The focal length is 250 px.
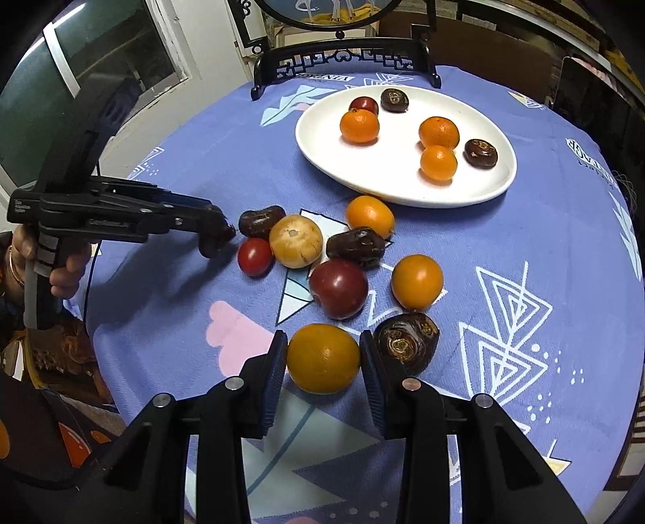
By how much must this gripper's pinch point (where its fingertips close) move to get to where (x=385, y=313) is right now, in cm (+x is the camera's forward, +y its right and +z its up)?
(4.5, 4.3, 0.8)

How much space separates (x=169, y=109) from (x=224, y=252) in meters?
1.29

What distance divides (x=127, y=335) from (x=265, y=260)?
0.17m

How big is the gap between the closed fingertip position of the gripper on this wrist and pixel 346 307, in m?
0.03

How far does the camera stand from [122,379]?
16.7 centimetres

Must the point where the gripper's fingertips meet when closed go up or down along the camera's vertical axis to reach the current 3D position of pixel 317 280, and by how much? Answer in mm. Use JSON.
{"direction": "up", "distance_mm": 33}

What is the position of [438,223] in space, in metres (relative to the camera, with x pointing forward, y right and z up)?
(0.201, 0.102, 0.046)

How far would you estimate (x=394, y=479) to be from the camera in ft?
0.38

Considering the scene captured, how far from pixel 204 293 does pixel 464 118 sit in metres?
0.38

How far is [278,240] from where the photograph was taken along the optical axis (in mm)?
183

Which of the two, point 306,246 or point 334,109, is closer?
point 306,246

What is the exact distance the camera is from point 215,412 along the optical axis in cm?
6.2

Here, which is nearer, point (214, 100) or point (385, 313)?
point (385, 313)

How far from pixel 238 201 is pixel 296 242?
117 mm

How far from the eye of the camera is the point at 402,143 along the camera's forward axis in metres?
0.25

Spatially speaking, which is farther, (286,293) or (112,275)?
(112,275)

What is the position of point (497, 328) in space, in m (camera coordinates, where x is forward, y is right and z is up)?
(0.151, 0.131, -0.041)

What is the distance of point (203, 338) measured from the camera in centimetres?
18.3

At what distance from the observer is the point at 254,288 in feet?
0.65

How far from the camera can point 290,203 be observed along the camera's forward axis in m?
0.24

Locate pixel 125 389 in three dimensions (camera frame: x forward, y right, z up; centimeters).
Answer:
(16.2, -19.0, -11.0)

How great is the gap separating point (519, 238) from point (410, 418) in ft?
0.69

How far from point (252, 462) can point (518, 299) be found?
23.8cm

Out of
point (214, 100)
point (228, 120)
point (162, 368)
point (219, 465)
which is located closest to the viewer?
point (219, 465)

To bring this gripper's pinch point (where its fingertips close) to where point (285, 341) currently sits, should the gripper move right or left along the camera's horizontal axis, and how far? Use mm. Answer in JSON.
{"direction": "left", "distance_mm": 20}

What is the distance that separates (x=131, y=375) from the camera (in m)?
0.17

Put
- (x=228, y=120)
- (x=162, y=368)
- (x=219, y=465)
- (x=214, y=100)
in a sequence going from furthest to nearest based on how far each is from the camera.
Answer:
(x=214, y=100), (x=228, y=120), (x=162, y=368), (x=219, y=465)
